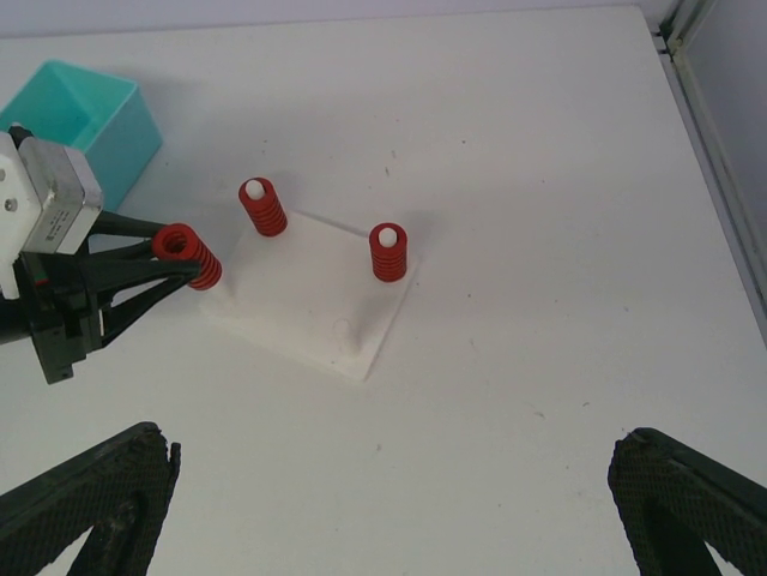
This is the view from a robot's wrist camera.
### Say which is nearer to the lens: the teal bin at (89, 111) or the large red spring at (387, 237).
the large red spring

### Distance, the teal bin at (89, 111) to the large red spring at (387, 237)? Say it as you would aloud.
fifteen inches

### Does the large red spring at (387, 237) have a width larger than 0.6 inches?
yes

